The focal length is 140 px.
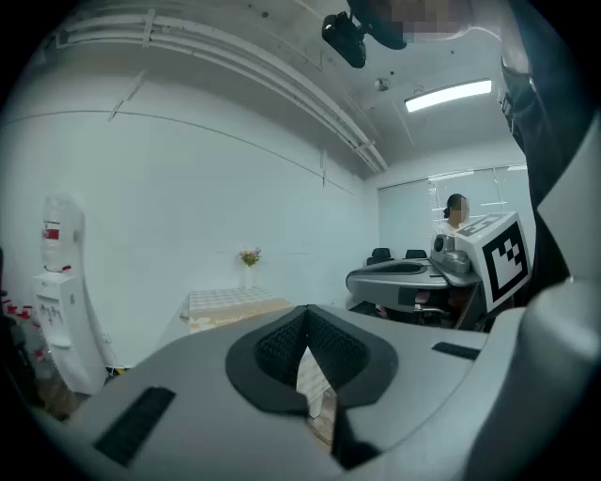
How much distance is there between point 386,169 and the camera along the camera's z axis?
2.340m

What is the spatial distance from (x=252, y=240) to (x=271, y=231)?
0.221 meters

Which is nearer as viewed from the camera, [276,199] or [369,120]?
[276,199]

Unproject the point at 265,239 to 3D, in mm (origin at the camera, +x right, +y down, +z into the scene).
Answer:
(-344, -4, 1308)

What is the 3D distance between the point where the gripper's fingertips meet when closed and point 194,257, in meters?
1.144

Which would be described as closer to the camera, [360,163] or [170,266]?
[170,266]

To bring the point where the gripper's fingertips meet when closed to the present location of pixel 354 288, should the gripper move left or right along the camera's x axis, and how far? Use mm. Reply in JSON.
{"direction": "right", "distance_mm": 51}

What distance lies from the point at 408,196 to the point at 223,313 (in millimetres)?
2880

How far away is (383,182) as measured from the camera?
240.1 cm

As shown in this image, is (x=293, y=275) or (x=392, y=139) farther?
(x=392, y=139)

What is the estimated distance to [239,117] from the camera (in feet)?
3.638

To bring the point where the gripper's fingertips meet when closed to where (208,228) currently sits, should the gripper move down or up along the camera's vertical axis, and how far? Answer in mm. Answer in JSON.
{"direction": "up", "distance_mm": 137}

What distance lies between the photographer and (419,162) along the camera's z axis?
1847mm

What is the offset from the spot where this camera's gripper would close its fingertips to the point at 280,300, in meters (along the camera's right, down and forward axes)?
(-0.156, 0.365, 0.814)

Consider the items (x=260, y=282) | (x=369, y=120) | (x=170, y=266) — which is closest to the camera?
(x=170, y=266)

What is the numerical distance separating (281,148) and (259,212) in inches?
32.16

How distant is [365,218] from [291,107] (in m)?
2.300

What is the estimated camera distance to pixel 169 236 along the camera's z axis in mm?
793

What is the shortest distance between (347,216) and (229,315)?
2101 millimetres

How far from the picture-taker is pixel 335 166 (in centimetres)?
210.8

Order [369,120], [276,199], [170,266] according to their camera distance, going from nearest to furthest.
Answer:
1. [170,266]
2. [276,199]
3. [369,120]

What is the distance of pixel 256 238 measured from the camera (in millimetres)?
1253

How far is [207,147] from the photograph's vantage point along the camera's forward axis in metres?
0.940

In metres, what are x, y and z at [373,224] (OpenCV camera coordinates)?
(1.375, -0.279, 2.547)

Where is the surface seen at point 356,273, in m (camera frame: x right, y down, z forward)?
(0.063, 0.040, 0.155)

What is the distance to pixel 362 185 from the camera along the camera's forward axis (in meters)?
2.699

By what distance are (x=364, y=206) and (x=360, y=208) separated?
0.753 ft
